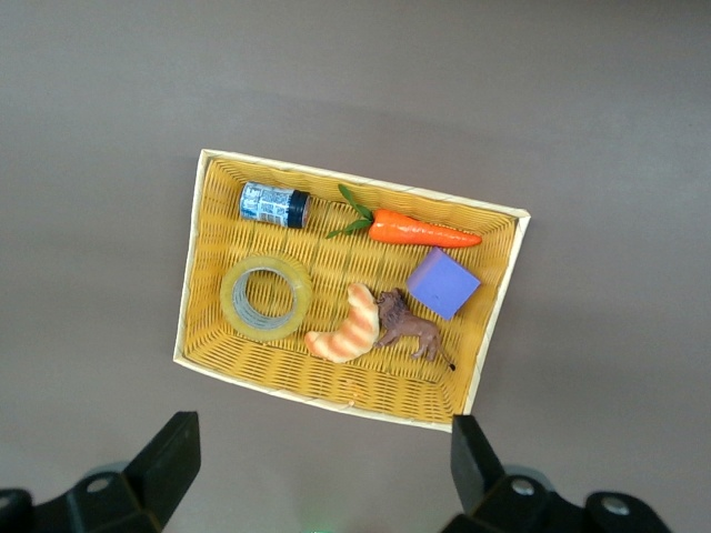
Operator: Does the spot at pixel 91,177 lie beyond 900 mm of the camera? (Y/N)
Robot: N
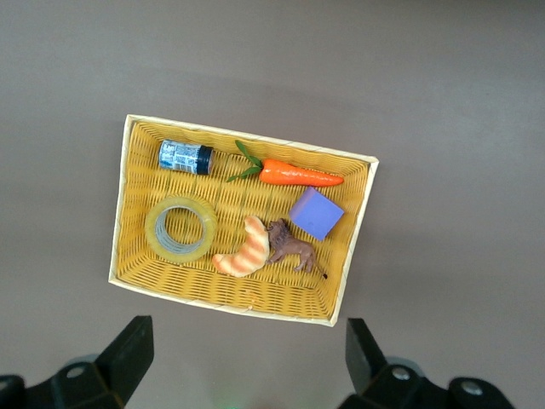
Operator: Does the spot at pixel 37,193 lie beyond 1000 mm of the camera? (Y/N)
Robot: N
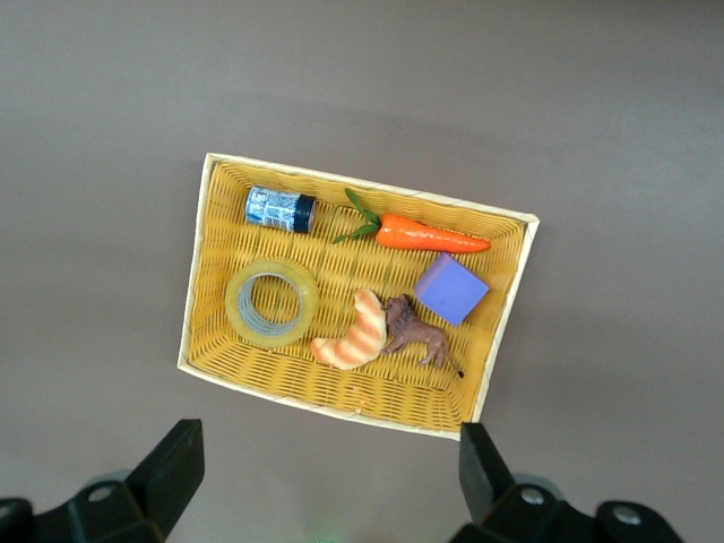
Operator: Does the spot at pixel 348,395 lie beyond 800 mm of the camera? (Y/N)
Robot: N
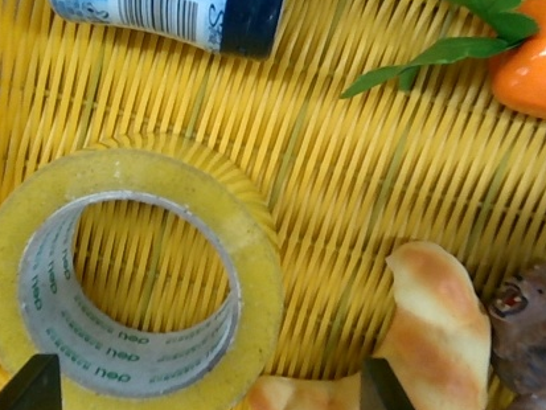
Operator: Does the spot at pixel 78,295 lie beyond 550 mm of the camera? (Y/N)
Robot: N
